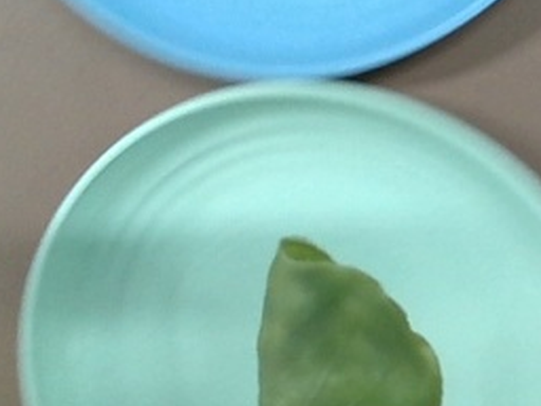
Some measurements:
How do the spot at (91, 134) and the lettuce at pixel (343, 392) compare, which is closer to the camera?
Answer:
The lettuce at pixel (343, 392)
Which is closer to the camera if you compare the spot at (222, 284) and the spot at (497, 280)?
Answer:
The spot at (497, 280)
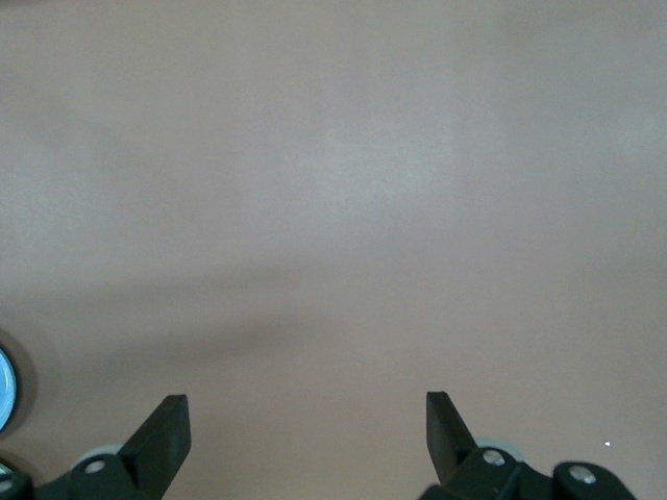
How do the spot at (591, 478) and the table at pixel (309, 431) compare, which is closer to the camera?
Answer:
The spot at (591, 478)
